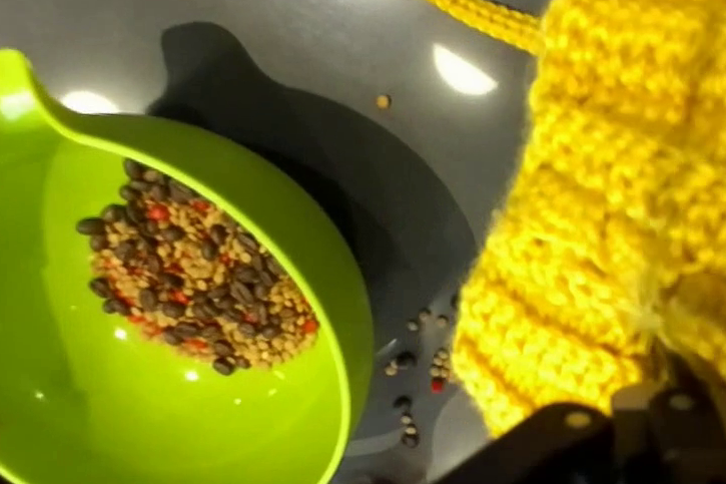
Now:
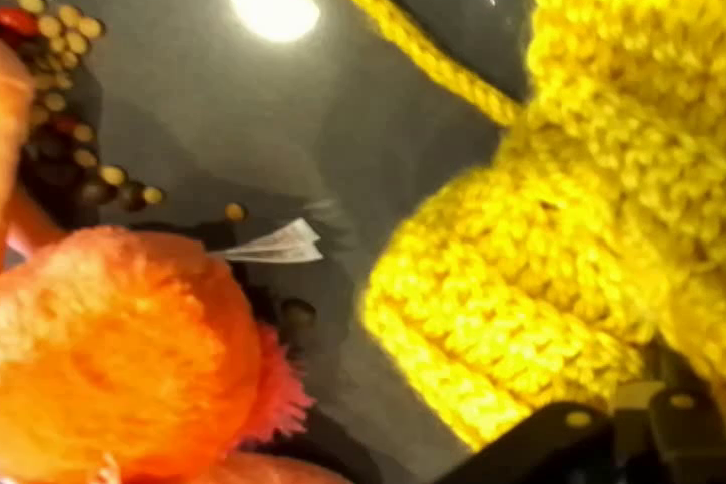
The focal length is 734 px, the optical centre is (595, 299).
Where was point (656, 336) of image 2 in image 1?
moved
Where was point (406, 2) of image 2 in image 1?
hidden
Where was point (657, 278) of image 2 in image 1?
moved
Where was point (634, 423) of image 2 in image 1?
on the gripper
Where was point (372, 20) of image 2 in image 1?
hidden
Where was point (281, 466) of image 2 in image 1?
out of view
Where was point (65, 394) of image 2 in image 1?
out of view
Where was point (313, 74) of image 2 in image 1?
out of view
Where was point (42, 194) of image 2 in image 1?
out of view
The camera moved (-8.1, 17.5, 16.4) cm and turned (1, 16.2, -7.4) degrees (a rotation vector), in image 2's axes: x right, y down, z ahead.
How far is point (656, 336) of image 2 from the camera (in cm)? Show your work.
Same point in image 1: it moved, so can't triangulate
Depth ≈ 14.3 cm
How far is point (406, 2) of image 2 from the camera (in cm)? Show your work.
Same point in image 1: hidden, so can't triangulate
Depth ≈ 21.5 cm
